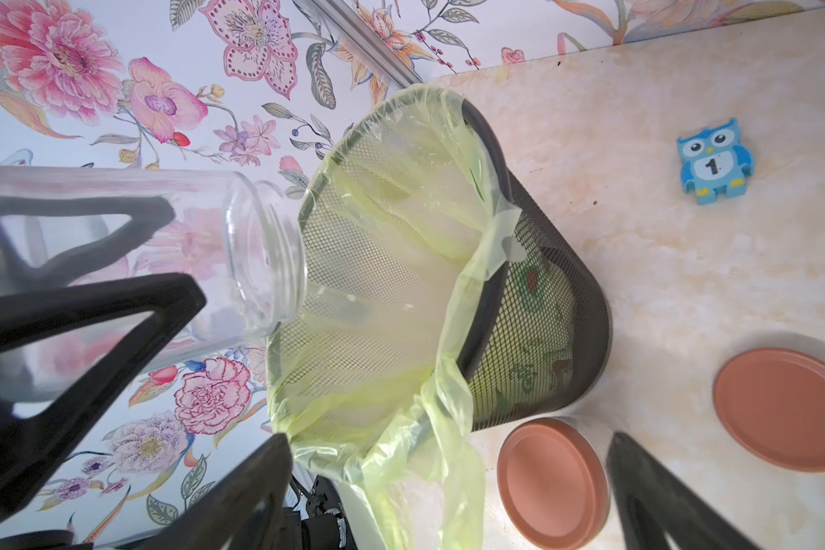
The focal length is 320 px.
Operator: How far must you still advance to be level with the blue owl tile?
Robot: 25.7 centimetres
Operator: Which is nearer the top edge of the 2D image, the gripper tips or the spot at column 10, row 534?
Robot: The gripper tips
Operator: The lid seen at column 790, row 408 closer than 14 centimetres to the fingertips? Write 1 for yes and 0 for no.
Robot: 0
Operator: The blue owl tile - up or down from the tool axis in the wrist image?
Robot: Up
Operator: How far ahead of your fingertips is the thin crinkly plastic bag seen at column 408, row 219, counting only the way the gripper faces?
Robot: 24.0 centimetres
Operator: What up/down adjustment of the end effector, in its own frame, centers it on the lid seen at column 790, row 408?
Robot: Down: 10.1 centimetres
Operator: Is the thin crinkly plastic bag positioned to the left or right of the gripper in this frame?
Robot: Left
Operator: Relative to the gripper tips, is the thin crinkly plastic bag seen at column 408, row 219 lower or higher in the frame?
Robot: Higher
